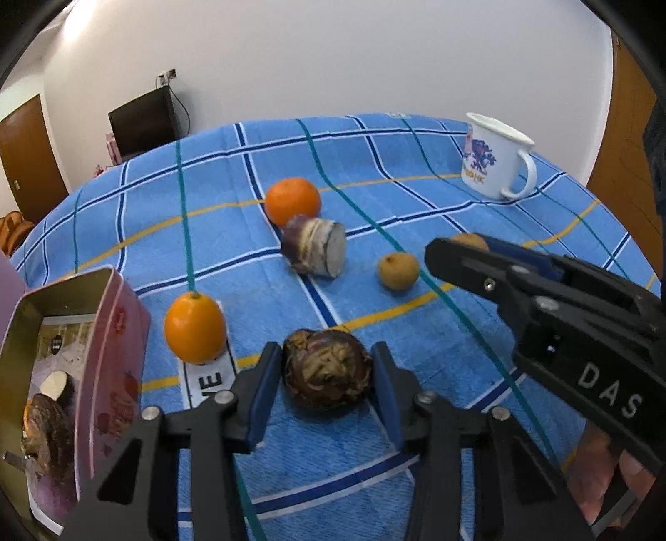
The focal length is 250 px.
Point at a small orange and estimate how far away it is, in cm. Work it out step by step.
Pixel: (294, 196)
Edges: (265, 210), (318, 191)
Apparent size = √((318 - 265)² + (210 - 191)²) = 56 px
True size ≈ 4.6 cm
Distance from the camera = focal length × true size / apparent size = 250 × 4.6 / 56 = 20.5 cm
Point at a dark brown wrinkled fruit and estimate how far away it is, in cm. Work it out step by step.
Pixel: (327, 367)
Edges: (283, 369), (371, 370)
Apparent size = √((371 - 283)² + (370 - 369)²) = 88 px
True size ≈ 3.9 cm
Distance from the camera = focal length × true size / apparent size = 250 × 3.9 / 88 = 11.1 cm
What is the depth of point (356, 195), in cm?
24.5
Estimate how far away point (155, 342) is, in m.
0.14
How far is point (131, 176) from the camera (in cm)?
21.4
